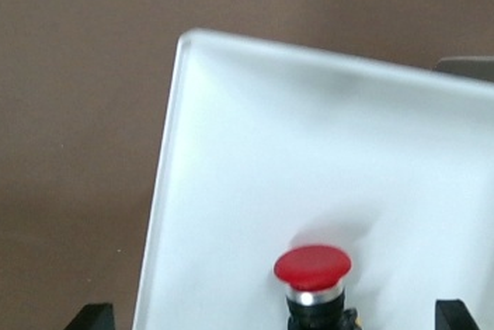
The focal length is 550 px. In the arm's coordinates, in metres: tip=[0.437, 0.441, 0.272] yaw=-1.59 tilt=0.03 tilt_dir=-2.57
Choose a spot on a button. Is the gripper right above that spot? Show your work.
Button: at (315, 316)
Going straight down, the gripper lands at: (287, 140)
Offset right in the picture ≈ 0.014 m
Offset up in the picture ≈ -0.051 m
Picture right, in the arm's axes = (cos(yaw), sin(yaw)) = (cos(-1.59), sin(-1.59)) = (-0.019, -1.000)
Picture up, in the arm's axes = (-sin(yaw), cos(yaw)) = (1.000, -0.019)
Move = offset right · picture right + offset up · picture up = 0.014 · (-0.019, -1.000) + (-0.051) · (1.000, -0.019) = (-0.051, -0.013) m
New position = tip + move = (0.437, 0.441) + (-0.051, -0.013) = (0.386, 0.428) m
Distance to move = √((-0.051)² + (-0.013)²) = 0.053 m
Lined up (within 0.02 m)? 0.053 ≥ 0.02, so no
